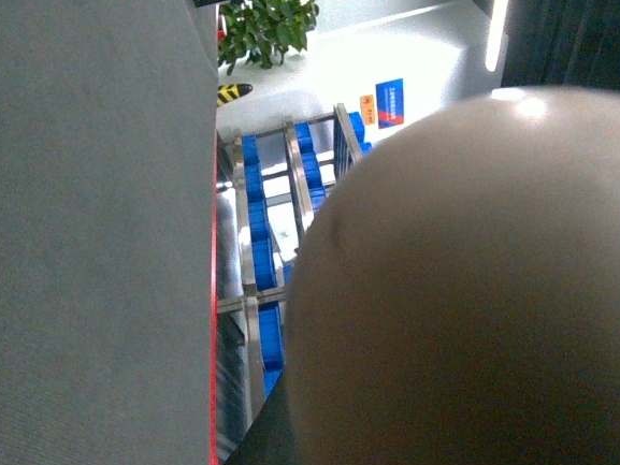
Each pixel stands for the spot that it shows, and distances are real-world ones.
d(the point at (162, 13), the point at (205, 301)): 58.4 centimetres
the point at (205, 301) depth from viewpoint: 69.2 centimetres
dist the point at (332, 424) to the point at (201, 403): 56.3 centimetres
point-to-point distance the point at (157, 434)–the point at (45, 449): 16.3 centimetres
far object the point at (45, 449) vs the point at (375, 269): the point at (45, 449)
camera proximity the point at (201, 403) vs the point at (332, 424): the point at (332, 424)
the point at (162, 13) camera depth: 86.4 centimetres
